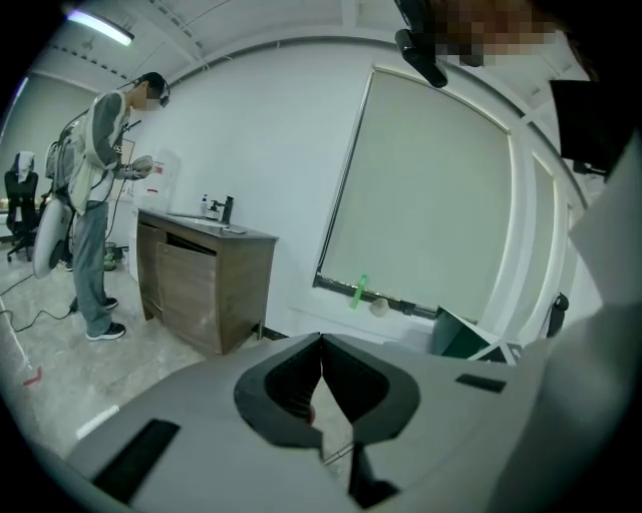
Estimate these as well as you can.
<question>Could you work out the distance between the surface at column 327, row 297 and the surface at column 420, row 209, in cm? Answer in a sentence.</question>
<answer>The Euclidean distance from the surface at column 327, row 297 to the surface at column 420, row 209 measures 92cm.</answer>
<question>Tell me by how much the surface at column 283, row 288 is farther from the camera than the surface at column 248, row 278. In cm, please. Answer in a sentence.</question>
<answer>The offset in depth of the surface at column 283, row 288 relative to the surface at column 248, row 278 is 25cm.</answer>
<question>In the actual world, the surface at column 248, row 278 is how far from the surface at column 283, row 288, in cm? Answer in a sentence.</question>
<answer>The distance from the surface at column 248, row 278 to the surface at column 283, row 288 is 30cm.</answer>
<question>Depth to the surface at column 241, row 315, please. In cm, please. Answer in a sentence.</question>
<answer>From the viewpoint of this photo, the surface at column 241, row 315 is 70cm away.</answer>
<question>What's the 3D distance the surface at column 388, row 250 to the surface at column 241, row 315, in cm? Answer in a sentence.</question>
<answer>A straight line from the surface at column 388, row 250 to the surface at column 241, row 315 would be 100cm long.</answer>
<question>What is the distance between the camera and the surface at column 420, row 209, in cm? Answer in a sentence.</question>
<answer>Relative to the camera, the surface at column 420, row 209 sits at a depth of 93cm.</answer>
